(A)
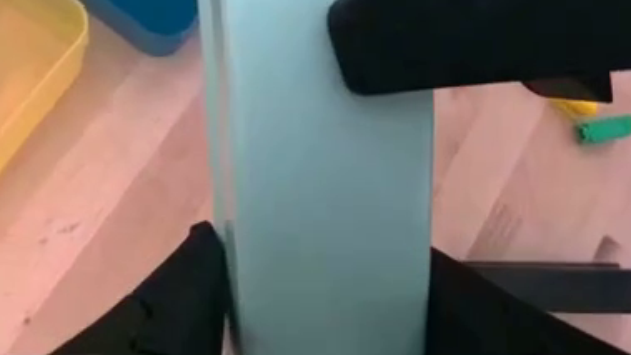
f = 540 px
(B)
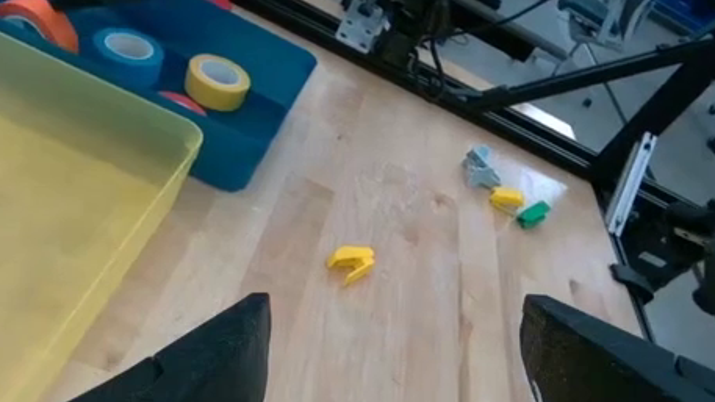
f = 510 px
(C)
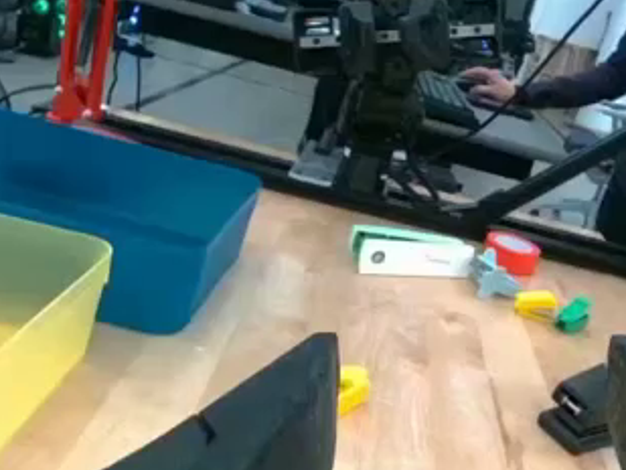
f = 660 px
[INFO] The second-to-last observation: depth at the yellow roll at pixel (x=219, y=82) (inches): 19.5
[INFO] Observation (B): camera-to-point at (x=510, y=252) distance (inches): 21.8
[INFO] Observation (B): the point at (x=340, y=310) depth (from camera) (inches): 15.6
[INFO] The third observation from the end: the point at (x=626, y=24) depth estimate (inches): 2.5
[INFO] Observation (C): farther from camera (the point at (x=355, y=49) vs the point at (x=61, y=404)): point at (x=355, y=49)
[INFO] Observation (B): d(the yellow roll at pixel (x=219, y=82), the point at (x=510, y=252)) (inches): 13.8
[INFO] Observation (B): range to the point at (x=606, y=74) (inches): 26.5
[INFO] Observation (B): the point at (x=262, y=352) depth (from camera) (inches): 3.8
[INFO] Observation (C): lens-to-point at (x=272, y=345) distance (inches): 18.2
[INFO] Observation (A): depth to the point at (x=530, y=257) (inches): 17.4
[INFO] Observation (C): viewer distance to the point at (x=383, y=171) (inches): 30.4
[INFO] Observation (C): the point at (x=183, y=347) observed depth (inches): 17.4
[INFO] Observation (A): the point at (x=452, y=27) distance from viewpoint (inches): 2.7
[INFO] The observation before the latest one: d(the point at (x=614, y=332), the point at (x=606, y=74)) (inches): 26.8
